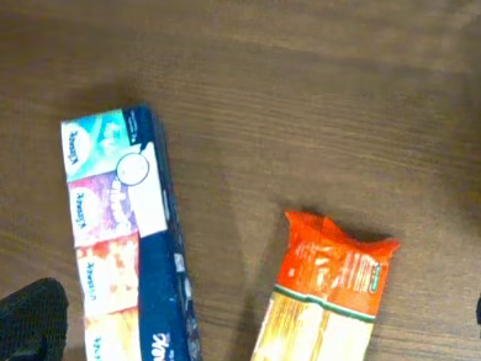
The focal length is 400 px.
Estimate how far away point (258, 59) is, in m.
0.40
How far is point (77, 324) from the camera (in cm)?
8.8
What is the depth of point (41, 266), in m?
0.36
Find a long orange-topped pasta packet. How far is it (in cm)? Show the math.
Location: (315, 334)
Endpoints: (273, 294), (374, 320)
Apparent size = √((374 - 273)² + (320 - 294)²) = 104 px
True size ≈ 8.1 cm
Depth = focal length × true size / apparent size = 400 × 8.1 / 104 = 31.2 cm
